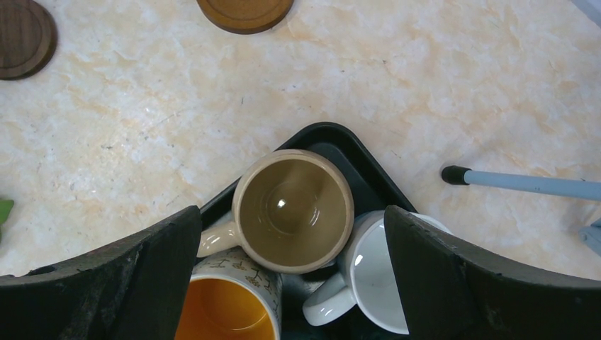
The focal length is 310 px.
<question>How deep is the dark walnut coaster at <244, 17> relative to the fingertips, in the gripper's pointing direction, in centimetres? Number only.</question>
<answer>24.8</answer>
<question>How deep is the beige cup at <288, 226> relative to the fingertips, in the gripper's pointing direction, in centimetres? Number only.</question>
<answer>7.3</answer>
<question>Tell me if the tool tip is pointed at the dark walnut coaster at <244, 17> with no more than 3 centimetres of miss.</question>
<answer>no</answer>
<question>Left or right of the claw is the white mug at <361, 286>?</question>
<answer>right</answer>
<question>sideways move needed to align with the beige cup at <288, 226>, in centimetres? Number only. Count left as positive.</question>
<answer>0.8</answer>
